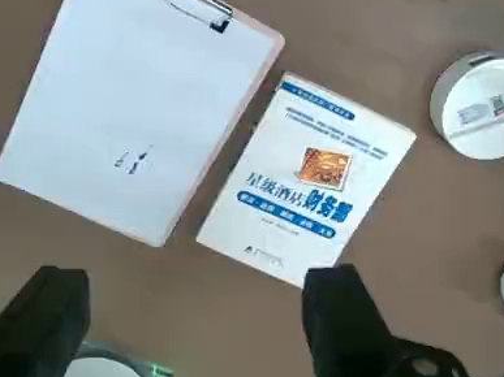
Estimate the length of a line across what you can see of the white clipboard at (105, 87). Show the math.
Actual size ≈ 22.4 cm
Endpoints: (42, 53), (219, 150)
Size in the image = √((219 - 42)² + (150 - 53)²) = 202 px
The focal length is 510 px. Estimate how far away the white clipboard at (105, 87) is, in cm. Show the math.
Distance from the camera = focal length · actual size / size in the image = 510 · 22.4 / 202 = 56.6 cm
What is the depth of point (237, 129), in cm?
58.3
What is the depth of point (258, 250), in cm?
62.8
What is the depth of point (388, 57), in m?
0.56
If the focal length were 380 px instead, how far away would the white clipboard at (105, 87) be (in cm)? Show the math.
Distance from the camera = focal length · actual size / size in the image = 380 · 22.4 / 202 = 42.1 cm
